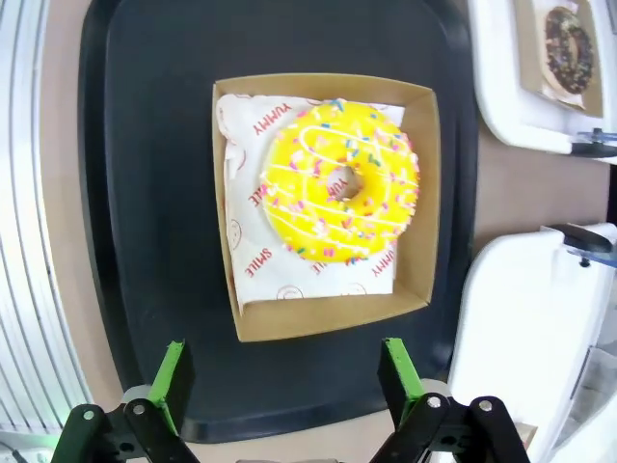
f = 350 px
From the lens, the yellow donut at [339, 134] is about 176 mm away.
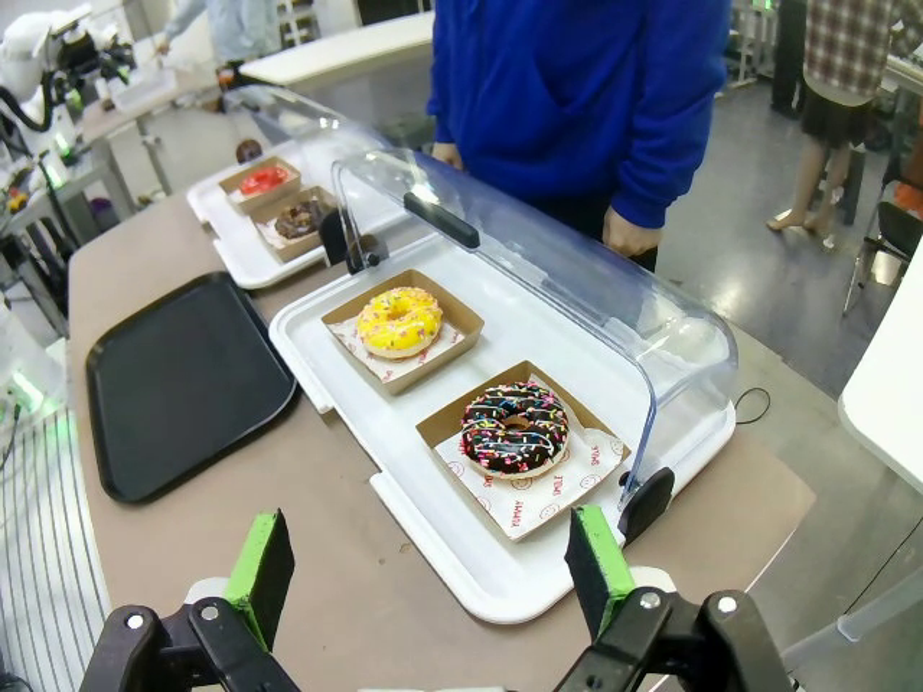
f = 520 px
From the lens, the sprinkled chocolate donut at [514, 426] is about 442 mm away.
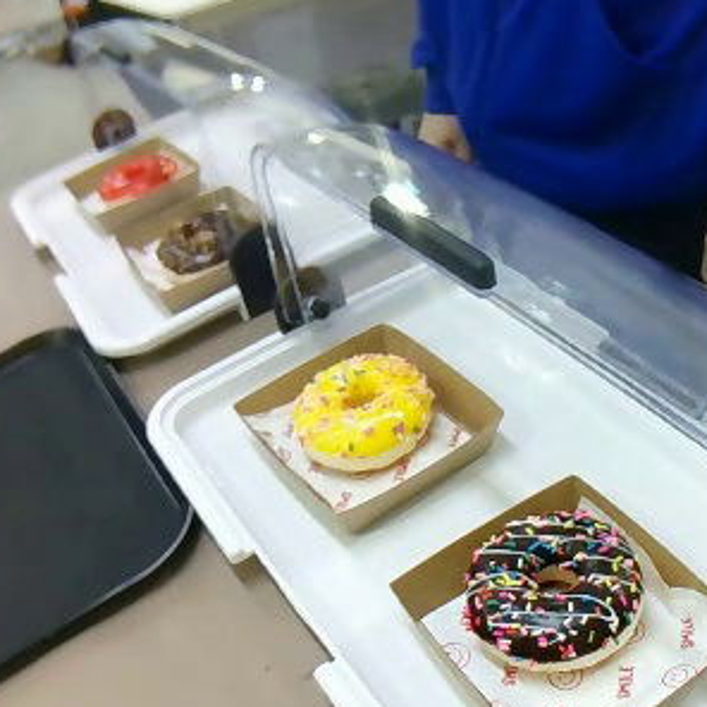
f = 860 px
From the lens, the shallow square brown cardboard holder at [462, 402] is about 563 mm away.
